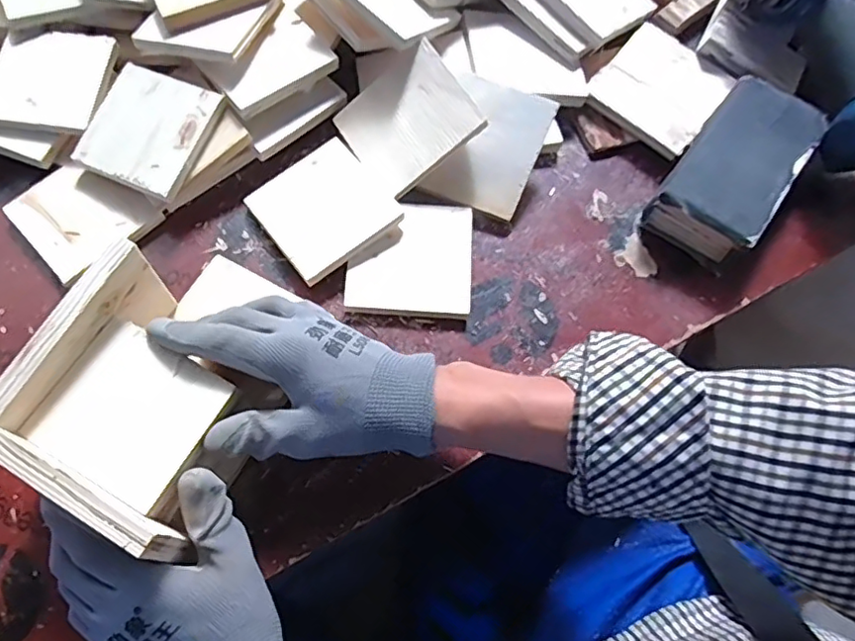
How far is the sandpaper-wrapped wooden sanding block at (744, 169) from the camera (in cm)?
44.0
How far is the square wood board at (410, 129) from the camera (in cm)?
44.1
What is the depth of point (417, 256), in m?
0.430
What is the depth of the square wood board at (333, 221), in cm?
44.2
